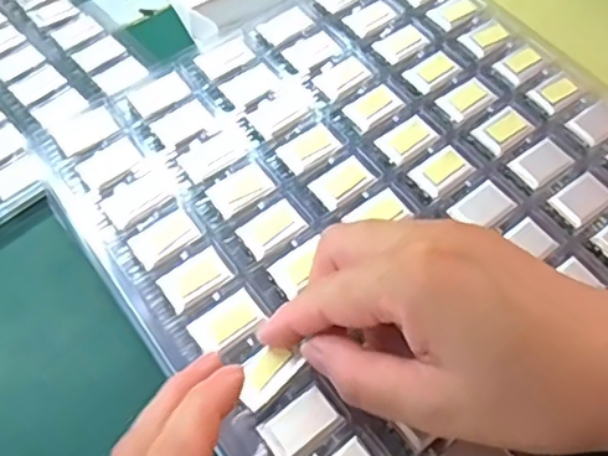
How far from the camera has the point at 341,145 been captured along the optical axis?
1.158 feet

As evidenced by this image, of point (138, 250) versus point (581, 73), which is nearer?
point (138, 250)

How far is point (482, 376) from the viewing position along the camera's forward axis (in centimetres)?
23.0

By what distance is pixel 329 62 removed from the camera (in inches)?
14.99

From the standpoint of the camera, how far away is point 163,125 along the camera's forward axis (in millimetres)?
359

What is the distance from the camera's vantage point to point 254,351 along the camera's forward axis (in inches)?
11.92

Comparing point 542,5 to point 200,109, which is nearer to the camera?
point 200,109

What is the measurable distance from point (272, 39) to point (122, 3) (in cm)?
15.9

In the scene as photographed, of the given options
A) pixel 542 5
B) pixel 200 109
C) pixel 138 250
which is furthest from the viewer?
pixel 542 5

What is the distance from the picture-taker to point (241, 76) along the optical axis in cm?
37.9

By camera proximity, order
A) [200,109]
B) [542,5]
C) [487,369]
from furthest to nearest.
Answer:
[542,5] → [200,109] → [487,369]

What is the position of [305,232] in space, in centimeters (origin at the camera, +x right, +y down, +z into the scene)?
(0.1, 0.1, 32.8)

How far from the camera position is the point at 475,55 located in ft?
1.265

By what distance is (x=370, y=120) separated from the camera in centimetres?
36.4

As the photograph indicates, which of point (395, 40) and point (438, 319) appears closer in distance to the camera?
point (438, 319)

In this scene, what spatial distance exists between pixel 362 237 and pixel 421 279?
1.64 inches

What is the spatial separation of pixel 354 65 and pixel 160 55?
141 millimetres

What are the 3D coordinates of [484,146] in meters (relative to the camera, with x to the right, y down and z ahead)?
(0.093, -0.042, 0.355)

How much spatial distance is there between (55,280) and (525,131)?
0.873 feet

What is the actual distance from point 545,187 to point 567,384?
142mm

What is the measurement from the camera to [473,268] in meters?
0.234

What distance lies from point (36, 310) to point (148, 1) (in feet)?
0.766

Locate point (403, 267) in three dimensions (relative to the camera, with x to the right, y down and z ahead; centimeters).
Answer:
(3.4, 1.2, 23.8)
